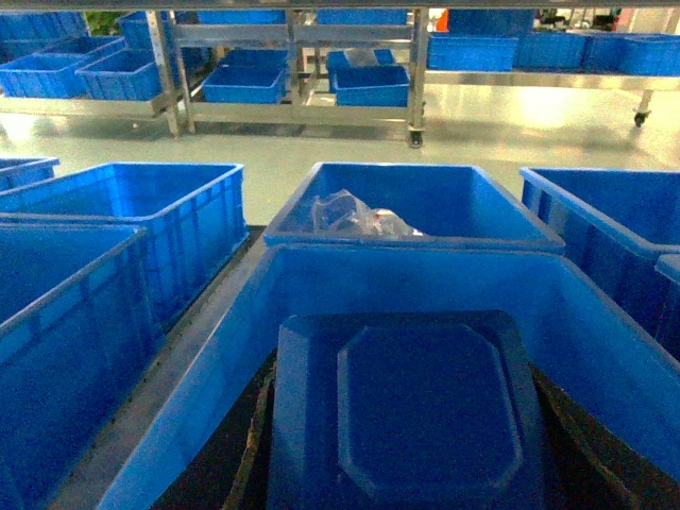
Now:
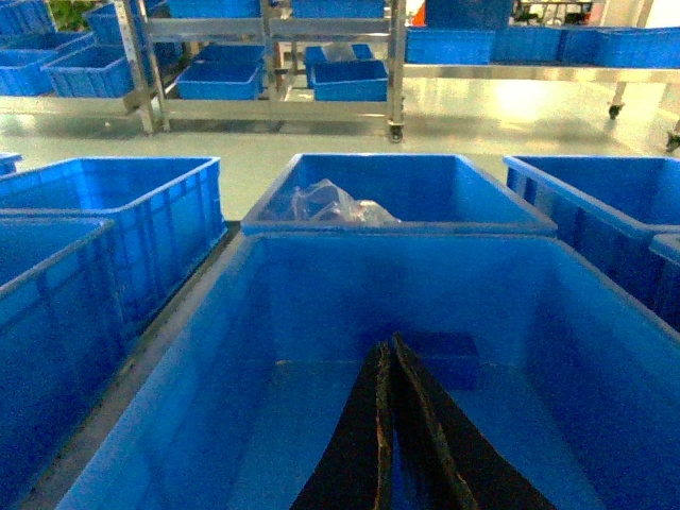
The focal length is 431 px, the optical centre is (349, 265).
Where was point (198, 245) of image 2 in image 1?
[221, 250]
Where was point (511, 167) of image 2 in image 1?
[527, 180]
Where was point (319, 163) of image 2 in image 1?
[338, 171]
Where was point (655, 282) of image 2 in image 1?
[660, 300]
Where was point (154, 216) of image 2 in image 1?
[182, 222]
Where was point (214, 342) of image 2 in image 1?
[238, 347]
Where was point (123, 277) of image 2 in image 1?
[153, 281]
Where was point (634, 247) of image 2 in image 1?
[640, 265]
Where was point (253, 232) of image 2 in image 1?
[275, 242]
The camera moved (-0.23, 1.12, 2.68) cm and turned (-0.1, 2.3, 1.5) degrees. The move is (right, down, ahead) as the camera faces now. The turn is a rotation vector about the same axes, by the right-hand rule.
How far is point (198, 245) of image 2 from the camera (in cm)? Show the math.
Same point in image 1: (221, 250)
Lens distortion: small
Corrected for the turn = (221, 250) rotated by (0.1, -2.3, -1.5) degrees = (202, 253)
Shift in y = 253 − 245 = 8 px, too small to triangulate
Depth ≈ 77.7 cm
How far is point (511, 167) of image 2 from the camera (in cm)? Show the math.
Same point in image 1: (527, 180)
Lens distortion: small
Corrected for the turn = (527, 180) rotated by (0.1, -2.3, -1.5) degrees = (505, 176)
Shift in y = 176 − 167 = 9 px, too small to triangulate
Depth ≈ 82.9 cm
